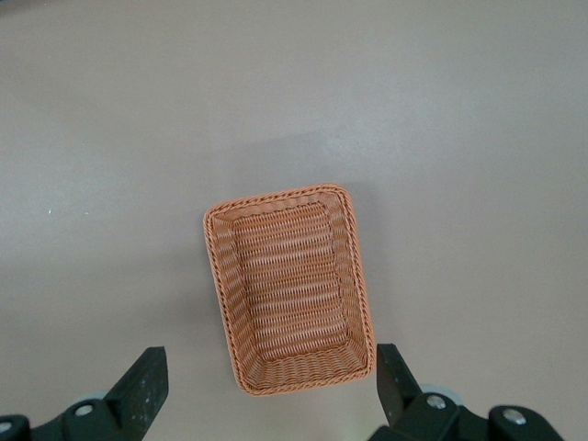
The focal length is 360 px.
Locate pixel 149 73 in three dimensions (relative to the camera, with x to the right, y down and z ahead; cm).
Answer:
(-25.4, -25.7, 60.9)

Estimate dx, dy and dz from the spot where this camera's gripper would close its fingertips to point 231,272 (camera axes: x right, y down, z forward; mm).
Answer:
(-100, 28, 451)

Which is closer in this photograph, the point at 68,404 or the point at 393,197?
the point at 393,197

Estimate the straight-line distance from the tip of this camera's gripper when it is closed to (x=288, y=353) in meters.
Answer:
0.523

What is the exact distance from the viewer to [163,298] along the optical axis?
2.139 ft

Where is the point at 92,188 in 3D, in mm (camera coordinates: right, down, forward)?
(-367, -60, 635)

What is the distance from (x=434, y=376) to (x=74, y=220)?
0.719 metres

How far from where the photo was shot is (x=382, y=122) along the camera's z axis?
0.607 m

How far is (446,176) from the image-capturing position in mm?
614

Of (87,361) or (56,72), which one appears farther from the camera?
(87,361)

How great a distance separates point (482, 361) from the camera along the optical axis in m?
0.648

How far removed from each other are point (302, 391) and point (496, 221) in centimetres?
46.6

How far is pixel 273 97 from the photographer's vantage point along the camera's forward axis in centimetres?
60.8

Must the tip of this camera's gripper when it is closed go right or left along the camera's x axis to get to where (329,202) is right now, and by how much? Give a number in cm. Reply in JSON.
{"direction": "right", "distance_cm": 6.6}

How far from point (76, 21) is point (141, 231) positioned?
374mm

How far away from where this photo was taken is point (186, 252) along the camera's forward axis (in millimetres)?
642

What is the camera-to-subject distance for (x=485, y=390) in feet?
2.146

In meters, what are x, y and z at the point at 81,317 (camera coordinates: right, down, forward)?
(-0.403, 0.179, 0.660)

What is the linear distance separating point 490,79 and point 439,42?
105 millimetres

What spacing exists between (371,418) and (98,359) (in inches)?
20.73

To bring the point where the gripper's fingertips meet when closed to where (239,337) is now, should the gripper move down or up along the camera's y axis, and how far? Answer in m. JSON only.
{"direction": "down", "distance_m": 0.140}

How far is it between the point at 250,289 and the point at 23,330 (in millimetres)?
441

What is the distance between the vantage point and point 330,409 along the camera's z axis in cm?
66.2

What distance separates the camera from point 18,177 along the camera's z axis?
636 mm

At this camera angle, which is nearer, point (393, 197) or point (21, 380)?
point (393, 197)
